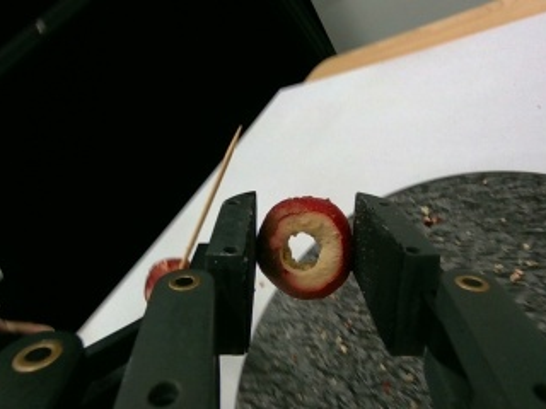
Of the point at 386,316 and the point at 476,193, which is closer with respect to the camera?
the point at 386,316

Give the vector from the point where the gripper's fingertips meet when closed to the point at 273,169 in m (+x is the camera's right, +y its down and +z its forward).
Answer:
(-0.009, -0.047, 0.319)

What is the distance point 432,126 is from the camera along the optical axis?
0.291 metres

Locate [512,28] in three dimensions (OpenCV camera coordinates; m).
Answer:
(0.202, -0.149, 0.308)

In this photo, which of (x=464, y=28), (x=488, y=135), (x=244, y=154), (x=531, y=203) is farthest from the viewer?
(x=244, y=154)

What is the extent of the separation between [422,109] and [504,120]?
0.078 metres

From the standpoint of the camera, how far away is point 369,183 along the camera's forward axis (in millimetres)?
296

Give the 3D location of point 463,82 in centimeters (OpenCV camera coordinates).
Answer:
(15.7, -10.1, 30.3)

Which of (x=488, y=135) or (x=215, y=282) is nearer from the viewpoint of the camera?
(x=215, y=282)

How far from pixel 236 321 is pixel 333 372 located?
139 millimetres

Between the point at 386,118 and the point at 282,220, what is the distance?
0.277m

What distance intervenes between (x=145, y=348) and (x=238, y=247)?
0.095 feet

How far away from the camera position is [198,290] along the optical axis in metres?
0.068

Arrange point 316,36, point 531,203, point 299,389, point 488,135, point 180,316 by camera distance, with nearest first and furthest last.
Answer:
point 180,316 → point 531,203 → point 299,389 → point 488,135 → point 316,36

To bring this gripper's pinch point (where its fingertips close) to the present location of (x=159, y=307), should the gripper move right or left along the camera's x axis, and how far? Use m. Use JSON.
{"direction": "left", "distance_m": 0.029}

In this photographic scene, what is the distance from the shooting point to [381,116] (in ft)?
1.159

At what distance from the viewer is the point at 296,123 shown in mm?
484

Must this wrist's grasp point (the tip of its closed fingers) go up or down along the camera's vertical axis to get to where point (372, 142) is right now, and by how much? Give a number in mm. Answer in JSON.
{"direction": "up", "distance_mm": 63}

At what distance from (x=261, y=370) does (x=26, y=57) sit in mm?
1170

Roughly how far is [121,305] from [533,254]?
430 millimetres

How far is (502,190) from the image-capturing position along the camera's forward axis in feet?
0.615

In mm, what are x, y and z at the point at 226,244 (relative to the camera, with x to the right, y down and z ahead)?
(-10, 9, 79)

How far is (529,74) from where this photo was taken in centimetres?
25.9

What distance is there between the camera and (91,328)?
467 millimetres

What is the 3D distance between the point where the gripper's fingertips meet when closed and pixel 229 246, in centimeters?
3.9

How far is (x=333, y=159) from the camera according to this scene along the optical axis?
359 millimetres

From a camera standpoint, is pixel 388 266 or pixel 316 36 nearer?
pixel 388 266
